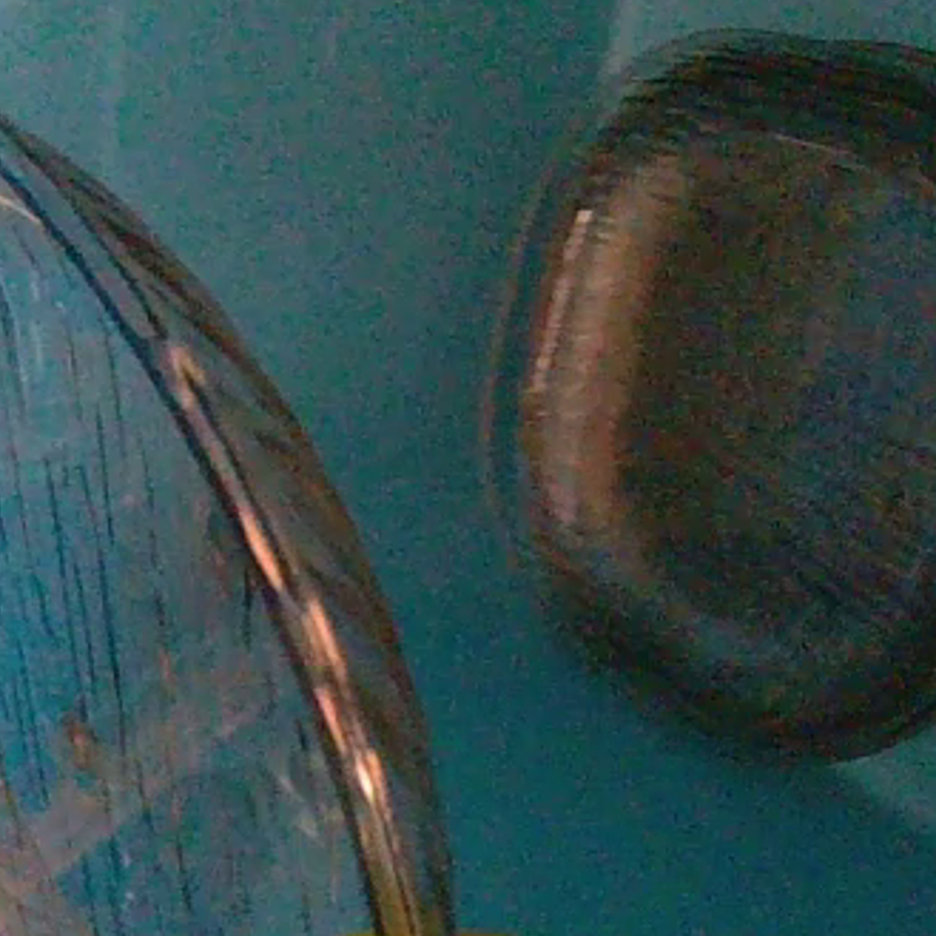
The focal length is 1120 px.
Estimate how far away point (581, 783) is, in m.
0.247
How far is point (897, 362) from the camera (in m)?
0.221
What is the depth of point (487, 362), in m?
0.303
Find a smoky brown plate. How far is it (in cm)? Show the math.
Pixel: (800, 379)
Endpoints: (750, 749), (826, 42)
Span in pixels = √((826 − 750)² + (749 − 42)²) = 711 px
Real span ≈ 14.6 cm
Distance = focal length × real span ÷ span in pixels = 1120 × 14.6 ÷ 711 = 23.0 cm
